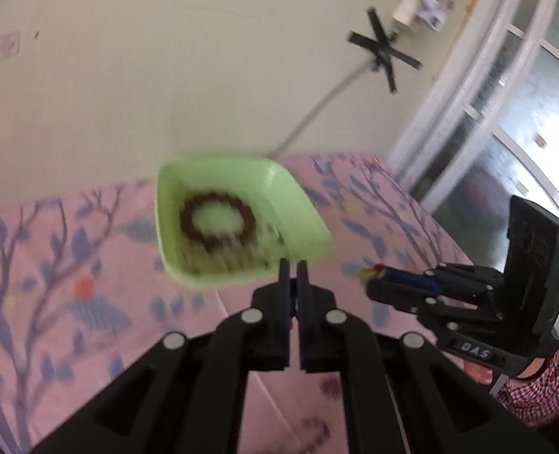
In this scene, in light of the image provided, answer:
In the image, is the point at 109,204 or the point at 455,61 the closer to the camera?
the point at 109,204

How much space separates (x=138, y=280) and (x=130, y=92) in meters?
0.19

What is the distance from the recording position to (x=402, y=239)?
1.273 feet

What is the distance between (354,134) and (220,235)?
0.34 meters

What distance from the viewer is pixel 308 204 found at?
0.967 feet

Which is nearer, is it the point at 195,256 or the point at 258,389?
the point at 258,389

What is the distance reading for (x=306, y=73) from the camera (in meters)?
0.29

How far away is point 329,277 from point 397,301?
5.44 inches

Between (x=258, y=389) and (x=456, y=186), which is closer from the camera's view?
(x=258, y=389)

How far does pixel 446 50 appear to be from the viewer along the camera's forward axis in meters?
0.36

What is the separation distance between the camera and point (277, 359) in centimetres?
6.9

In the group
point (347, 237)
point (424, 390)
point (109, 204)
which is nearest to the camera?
point (424, 390)

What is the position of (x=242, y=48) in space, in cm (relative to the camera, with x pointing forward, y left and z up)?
(22.0, 4.4, 19.5)

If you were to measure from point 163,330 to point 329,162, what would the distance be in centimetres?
39.7

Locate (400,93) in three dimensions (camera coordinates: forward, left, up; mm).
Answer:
(418, -251, 274)

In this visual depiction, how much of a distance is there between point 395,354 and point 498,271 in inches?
7.88

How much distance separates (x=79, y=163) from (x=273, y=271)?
0.847ft

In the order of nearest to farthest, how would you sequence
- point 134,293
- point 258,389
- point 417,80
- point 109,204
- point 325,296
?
point 325,296, point 258,389, point 134,293, point 109,204, point 417,80

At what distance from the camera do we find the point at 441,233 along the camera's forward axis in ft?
1.47

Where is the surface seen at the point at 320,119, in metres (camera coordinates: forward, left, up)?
(0.374, -0.065, 0.174)

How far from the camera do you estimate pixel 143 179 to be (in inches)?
11.52

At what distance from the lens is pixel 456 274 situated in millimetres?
174

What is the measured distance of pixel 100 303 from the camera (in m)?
0.18
